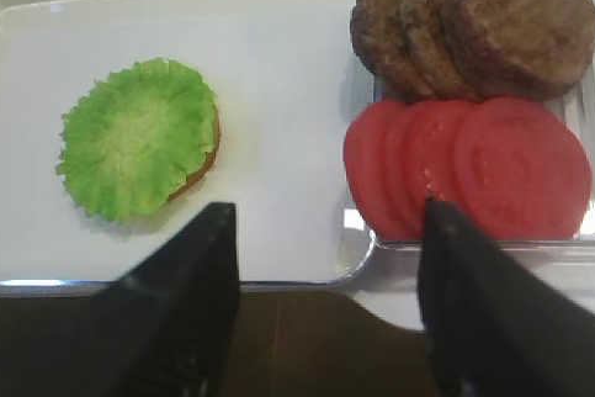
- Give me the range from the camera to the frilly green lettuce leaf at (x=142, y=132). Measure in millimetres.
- Roughly 411 mm.
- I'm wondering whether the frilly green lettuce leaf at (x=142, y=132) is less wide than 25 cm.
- Yes.
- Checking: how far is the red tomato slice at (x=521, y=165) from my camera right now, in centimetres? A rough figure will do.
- Close to 33 cm.
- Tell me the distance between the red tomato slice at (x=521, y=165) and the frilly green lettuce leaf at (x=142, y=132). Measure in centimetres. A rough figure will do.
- Approximately 25 cm.
